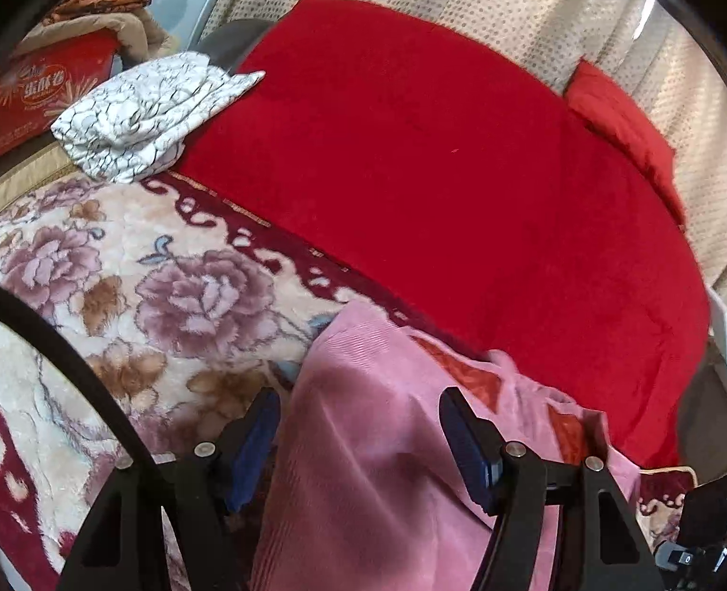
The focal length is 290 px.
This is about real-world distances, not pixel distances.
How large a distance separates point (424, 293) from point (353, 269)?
102mm

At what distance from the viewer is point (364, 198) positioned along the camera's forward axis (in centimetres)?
39.0

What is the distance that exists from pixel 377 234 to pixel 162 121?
15.36 inches

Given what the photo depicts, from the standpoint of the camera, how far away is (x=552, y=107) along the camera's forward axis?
0.384 meters

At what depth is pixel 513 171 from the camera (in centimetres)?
39.3

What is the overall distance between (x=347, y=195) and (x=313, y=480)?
14.13 inches

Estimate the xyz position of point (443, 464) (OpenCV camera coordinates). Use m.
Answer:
(0.038, 0.079, 0.117)

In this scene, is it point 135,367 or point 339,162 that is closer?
point 135,367

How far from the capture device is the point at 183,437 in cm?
13.2

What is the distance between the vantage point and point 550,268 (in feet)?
1.283

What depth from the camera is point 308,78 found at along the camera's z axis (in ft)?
1.343

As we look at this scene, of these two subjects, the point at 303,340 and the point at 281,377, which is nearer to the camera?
the point at 281,377

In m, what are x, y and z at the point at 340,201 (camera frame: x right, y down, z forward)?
(-0.031, -0.130, 0.389)

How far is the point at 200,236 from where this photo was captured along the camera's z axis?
0.944 feet

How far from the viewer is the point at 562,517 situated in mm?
54

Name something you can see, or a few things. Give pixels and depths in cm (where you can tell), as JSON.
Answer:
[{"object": "floral plush blanket", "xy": [136, 293], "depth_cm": 19.2}, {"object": "red pillow", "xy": [619, 127]}, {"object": "red printed box", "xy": [41, 99]}, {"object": "beige dotted backing", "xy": [501, 32]}, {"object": "pink ribbed garment", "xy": [372, 440]}, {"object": "red blanket", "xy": [430, 155], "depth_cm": 39.5}]

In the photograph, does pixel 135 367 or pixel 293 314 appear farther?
pixel 293 314

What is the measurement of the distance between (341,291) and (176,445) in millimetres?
219
